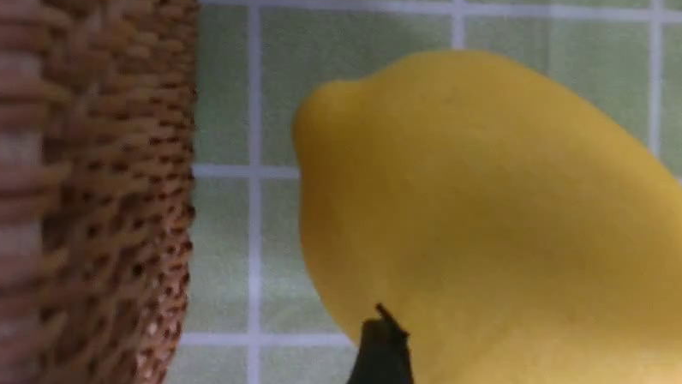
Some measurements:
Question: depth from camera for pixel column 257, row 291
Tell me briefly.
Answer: Looking through the camera, pixel column 257, row 291 is about 18.8 cm away.

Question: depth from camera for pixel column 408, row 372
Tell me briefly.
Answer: Looking through the camera, pixel column 408, row 372 is about 10.0 cm away.

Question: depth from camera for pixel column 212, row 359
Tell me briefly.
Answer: Looking through the camera, pixel column 212, row 359 is about 18.7 cm away.

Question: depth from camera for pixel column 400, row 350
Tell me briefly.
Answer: Looking through the camera, pixel column 400, row 350 is about 10.5 cm away.

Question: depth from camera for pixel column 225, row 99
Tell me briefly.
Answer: Looking through the camera, pixel column 225, row 99 is about 18.4 cm away.

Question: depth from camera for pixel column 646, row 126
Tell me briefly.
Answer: Looking through the camera, pixel column 646, row 126 is about 19.3 cm away.

